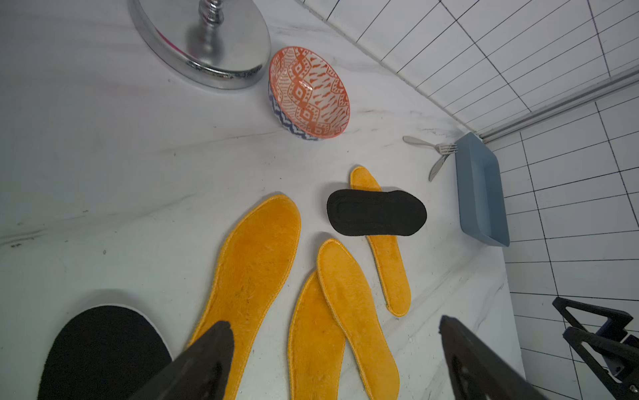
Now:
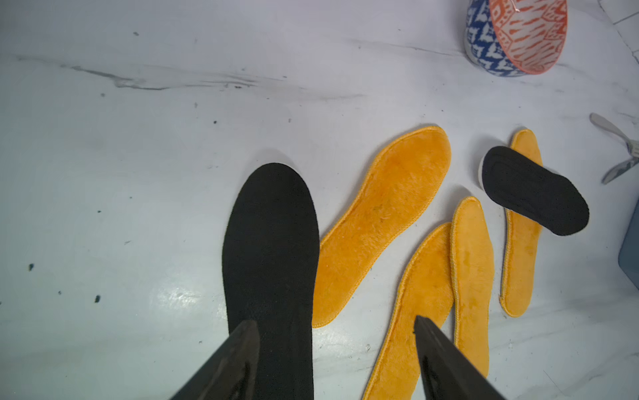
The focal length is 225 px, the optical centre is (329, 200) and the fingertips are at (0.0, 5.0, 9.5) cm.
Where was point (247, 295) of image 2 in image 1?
out of view
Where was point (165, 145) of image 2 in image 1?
out of view
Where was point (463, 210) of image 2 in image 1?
[323, 255]
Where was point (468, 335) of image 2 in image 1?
[367, 357]
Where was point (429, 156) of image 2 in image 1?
[277, 222]
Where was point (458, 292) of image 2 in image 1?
[344, 326]
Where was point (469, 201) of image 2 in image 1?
[327, 244]
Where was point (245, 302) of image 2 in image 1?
out of view
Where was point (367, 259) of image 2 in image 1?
[242, 347]
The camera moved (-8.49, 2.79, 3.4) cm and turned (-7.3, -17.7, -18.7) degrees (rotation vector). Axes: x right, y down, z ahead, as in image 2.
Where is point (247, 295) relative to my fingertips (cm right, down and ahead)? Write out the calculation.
Same point in image 1: out of view, so can't triangulate
Estimated depth ≈ 18.6 cm
Right of the camera ≈ -6.8 cm
Down from the camera ≈ 7.4 cm
Offset = (right, down, depth) − fingertips = (-6.8, 7.4, 18.6) − (0.0, 5.0, 9.5) = (-6.8, 2.4, 9.1) cm
Between the fingers? no
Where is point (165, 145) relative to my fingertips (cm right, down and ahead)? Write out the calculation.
Same point in image 1: out of view, so can't triangulate
Estimated depth ≈ 16.7 cm
Right of the camera ≈ -12.3 cm
Down from the camera ≈ -3.9 cm
Offset = (right, down, depth) − fingertips = (-12.3, -3.9, 16.7) − (0.0, 5.0, 9.5) = (-12.3, -8.9, 7.2) cm
Between the fingers? no
